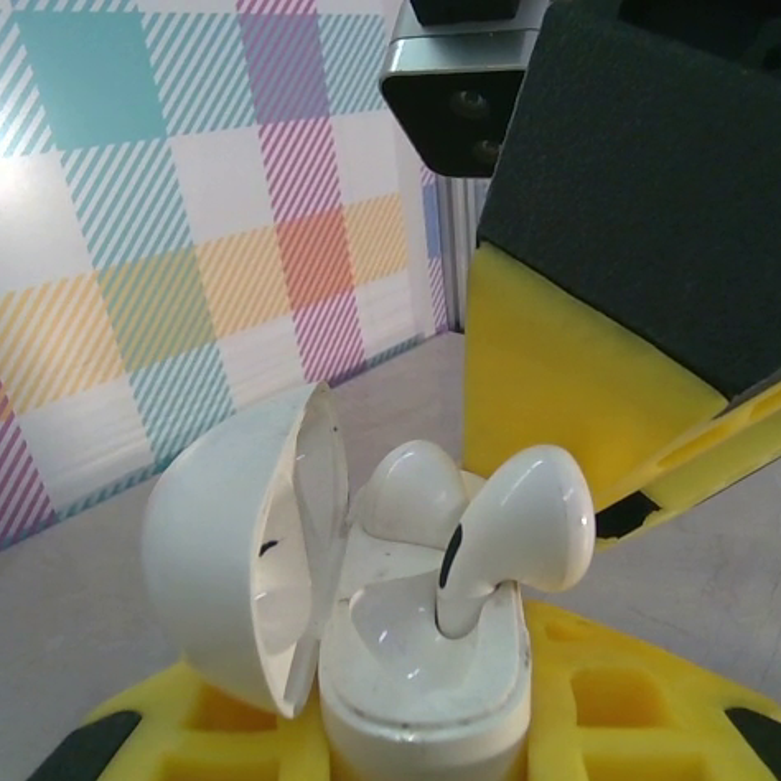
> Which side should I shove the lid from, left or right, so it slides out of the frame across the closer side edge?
right
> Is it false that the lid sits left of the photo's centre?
no
